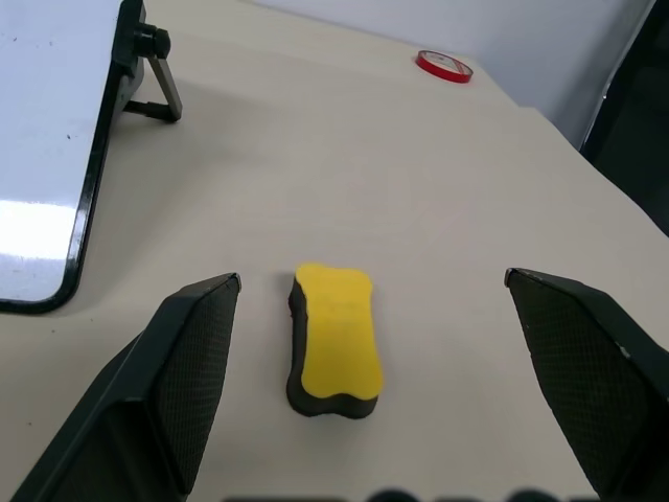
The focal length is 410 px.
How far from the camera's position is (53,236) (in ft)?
0.53

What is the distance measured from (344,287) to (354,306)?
12mm

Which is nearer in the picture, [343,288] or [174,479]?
[174,479]

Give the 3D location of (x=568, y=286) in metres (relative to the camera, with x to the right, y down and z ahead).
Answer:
(0.048, 0.007, 0.081)

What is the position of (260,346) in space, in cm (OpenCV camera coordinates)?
(-2.9, 4.1, 17.5)

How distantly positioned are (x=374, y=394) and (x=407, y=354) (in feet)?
0.12

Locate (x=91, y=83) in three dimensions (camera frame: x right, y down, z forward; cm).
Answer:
(-10.4, -7.3, 17.9)

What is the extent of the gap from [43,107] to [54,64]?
0.02m

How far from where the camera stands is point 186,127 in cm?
28.1

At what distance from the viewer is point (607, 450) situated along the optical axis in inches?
2.66

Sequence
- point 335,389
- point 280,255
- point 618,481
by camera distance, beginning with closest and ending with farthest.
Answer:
point 618,481 → point 335,389 → point 280,255

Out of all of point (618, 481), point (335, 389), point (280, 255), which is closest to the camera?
point (618, 481)

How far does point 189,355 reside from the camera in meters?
0.07

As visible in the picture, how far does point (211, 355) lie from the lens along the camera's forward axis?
0.272 ft

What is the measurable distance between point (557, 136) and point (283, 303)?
44.4 centimetres

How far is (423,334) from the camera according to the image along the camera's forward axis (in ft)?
0.64

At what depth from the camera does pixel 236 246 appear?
214mm

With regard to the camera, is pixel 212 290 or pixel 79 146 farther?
pixel 79 146

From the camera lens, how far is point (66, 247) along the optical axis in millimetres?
162

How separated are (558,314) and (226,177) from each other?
0.690 feet

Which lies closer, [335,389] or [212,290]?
[212,290]

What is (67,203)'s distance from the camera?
0.17m

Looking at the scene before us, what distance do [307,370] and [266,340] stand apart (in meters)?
0.03
